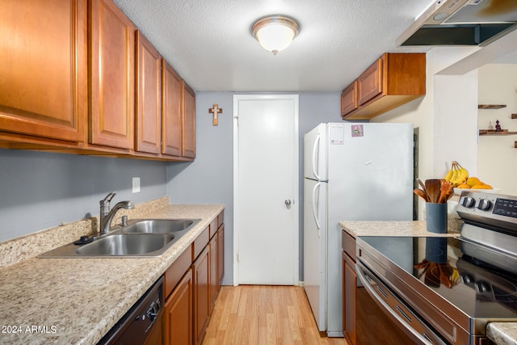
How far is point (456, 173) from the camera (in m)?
1.733
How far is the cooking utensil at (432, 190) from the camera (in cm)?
158.2
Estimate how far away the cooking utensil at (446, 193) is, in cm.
155.8
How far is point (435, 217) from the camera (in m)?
1.582
